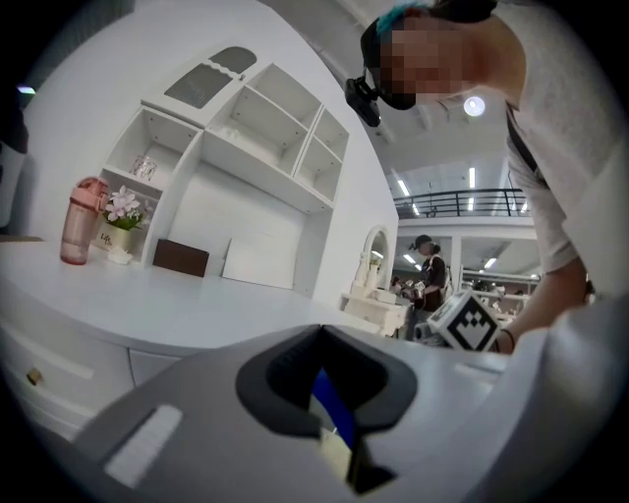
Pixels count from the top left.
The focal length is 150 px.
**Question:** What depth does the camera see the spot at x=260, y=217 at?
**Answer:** 0.78 m

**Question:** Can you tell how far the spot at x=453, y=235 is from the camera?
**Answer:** 2.81 m

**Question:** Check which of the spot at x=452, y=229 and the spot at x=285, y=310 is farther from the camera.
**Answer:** the spot at x=452, y=229

